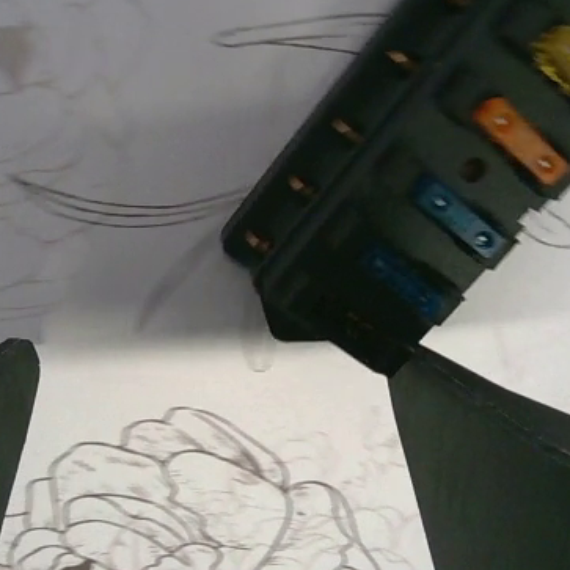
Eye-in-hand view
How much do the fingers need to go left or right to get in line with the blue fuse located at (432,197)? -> Right: 4.9 cm.
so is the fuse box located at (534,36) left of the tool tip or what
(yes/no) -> No.
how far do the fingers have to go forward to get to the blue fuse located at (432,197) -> Around 0.9 cm.
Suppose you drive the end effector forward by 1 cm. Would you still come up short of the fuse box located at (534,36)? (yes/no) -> Yes.
